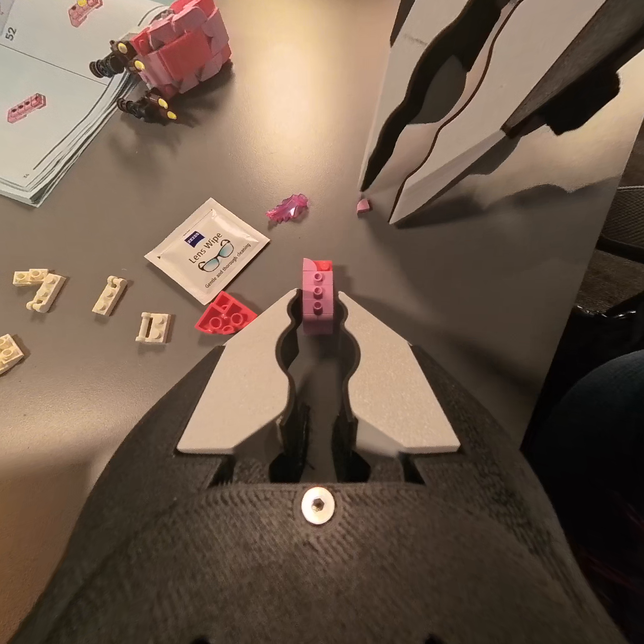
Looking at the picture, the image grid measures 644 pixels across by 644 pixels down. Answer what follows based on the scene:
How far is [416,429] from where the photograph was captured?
0.068m

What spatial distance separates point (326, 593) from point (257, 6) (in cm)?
36.5

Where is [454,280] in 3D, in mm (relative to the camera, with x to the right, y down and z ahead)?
(78, -24, 159)

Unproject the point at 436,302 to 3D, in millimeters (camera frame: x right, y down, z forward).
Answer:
(66, -11, 155)

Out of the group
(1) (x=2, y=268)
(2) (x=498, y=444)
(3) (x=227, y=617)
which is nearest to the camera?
(3) (x=227, y=617)

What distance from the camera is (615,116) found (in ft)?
0.639

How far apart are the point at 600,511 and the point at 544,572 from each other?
17.3 centimetres

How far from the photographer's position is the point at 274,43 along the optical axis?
0.216 meters

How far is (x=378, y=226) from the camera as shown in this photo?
16.9 cm

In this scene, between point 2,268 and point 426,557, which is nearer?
point 426,557

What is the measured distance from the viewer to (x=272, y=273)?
0.160m

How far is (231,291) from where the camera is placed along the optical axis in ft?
0.514

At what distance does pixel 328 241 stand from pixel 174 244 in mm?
93

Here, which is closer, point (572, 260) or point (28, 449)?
point (28, 449)

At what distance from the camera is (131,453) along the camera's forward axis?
0.062 m

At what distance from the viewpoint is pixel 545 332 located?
0.150 metres

